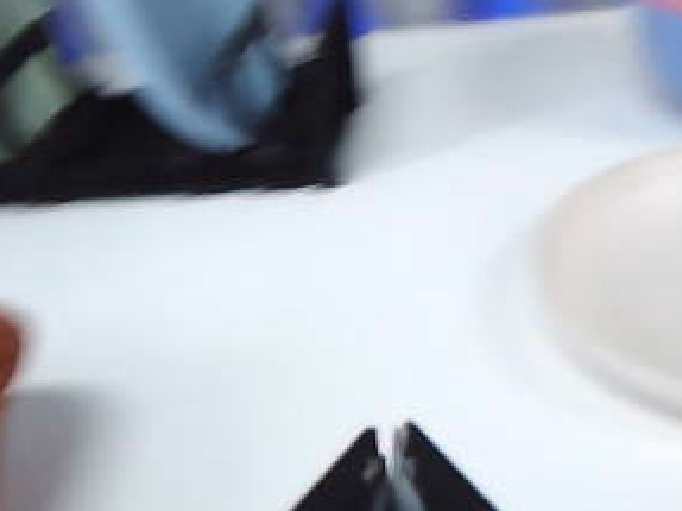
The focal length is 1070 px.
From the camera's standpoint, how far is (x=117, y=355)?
0.504 metres

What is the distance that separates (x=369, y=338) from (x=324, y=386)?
0.118ft

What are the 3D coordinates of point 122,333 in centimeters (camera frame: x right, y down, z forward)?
(-10.4, 3.8, 51.9)

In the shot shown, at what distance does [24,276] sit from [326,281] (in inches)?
6.53

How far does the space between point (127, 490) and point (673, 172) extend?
11.71 inches

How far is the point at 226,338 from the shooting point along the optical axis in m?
0.502

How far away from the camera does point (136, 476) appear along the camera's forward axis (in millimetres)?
431

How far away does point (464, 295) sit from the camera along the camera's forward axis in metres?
0.501

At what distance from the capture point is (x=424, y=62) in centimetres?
74.5

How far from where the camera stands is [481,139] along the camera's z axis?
63.4 cm

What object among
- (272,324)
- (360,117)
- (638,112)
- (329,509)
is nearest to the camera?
(329,509)

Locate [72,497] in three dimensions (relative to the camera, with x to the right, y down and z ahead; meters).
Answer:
(-0.105, 0.095, 0.426)

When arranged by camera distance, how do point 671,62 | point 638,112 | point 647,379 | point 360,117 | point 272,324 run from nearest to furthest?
point 647,379 < point 272,324 < point 671,62 < point 638,112 < point 360,117

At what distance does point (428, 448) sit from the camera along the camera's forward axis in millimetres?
119

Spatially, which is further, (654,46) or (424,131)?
(424,131)

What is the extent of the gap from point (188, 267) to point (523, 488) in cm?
23.7

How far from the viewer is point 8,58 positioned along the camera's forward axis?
64.2 centimetres

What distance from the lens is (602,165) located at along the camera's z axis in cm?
58.5

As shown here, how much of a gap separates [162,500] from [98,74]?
480 millimetres

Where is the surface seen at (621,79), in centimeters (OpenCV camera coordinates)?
(17.9, -11.2, 67.6)

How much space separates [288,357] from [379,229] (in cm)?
11.2

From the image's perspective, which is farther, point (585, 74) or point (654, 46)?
point (585, 74)

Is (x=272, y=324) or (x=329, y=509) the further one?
(x=272, y=324)
